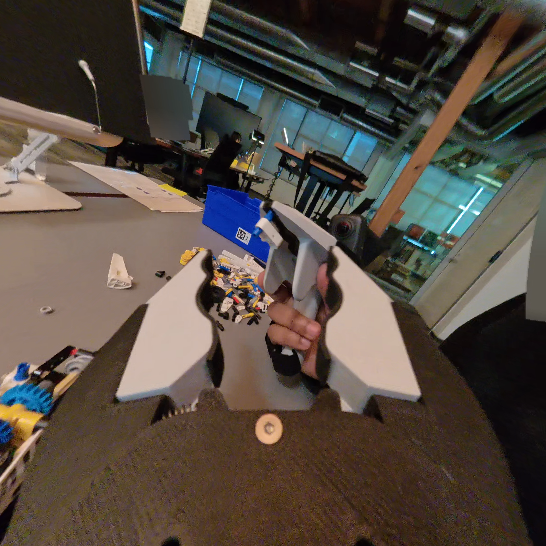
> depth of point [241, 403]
I'd estimate 0.225 m.
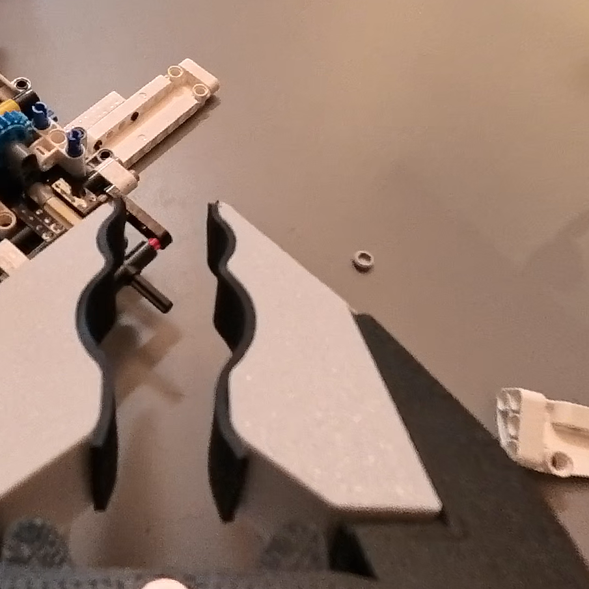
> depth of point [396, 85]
I'd estimate 0.282 m.
